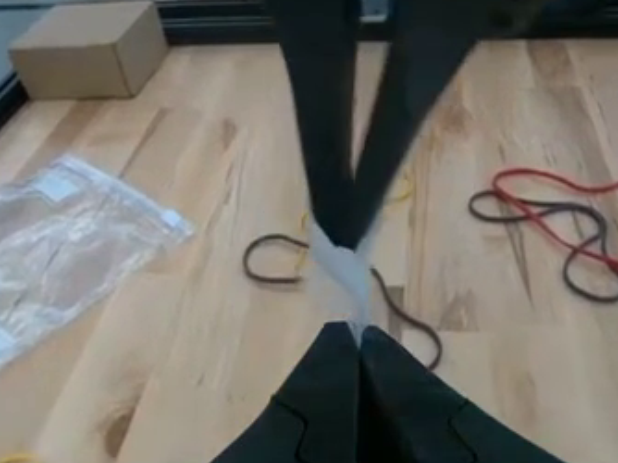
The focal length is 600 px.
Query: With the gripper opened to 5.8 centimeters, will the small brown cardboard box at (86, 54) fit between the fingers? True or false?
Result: False
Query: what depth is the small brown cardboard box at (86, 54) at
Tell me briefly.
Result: The camera is 52.6 centimeters from the small brown cardboard box at (86, 54).
